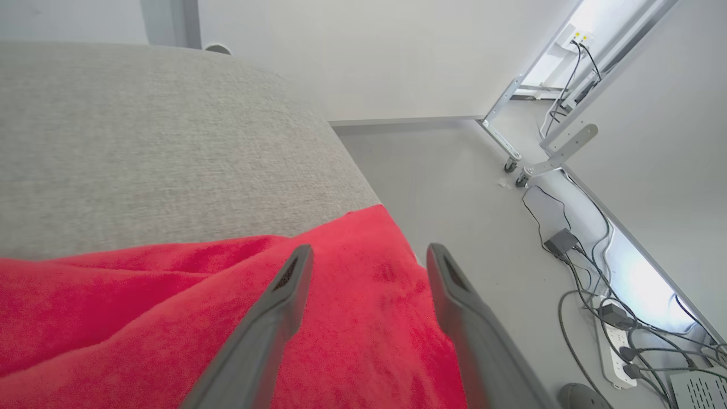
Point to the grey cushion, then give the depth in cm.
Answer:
[142, 147], 19.5 cm

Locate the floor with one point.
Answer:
[471,193]

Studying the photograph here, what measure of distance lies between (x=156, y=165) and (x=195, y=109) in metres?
0.08

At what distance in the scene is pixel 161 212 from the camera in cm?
16.7

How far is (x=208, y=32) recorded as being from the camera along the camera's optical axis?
0.41 metres

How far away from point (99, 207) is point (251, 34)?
0.41 metres

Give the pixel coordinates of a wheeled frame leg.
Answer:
(514,162)

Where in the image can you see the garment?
[142,317]

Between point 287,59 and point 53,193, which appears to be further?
point 287,59

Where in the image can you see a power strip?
[619, 335]

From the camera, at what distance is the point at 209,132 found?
22.8 centimetres

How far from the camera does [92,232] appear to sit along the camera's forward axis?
0.483 feet

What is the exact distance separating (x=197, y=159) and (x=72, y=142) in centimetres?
7.9

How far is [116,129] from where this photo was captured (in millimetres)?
198

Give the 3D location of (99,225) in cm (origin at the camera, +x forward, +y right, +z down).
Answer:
(15.1, -14.7, 1.3)

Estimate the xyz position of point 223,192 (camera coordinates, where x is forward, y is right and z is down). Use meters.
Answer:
(0.193, -0.097, -0.007)

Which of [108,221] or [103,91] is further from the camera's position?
[103,91]

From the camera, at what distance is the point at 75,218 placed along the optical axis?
14.9 cm

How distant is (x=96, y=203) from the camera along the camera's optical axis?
15.8 centimetres

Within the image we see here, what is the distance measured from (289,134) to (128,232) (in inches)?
5.84

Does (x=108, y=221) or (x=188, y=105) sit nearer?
(x=108, y=221)

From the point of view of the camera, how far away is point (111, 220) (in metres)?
0.15
